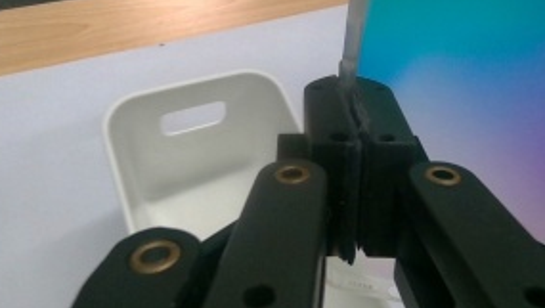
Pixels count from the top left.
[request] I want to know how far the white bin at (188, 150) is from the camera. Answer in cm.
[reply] The z-distance from the camera to the white bin at (188, 150) is 28.0 centimetres.
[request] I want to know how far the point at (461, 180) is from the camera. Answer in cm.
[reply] The point at (461, 180) sits 7.4 centimetres from the camera.
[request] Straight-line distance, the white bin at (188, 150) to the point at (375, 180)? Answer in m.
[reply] The real-world distance between the white bin at (188, 150) and the point at (375, 180) is approximately 0.209 metres.
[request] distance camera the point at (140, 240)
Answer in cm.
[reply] Looking through the camera, the point at (140, 240) is about 6.9 centimetres away.
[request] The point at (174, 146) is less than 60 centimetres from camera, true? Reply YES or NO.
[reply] YES
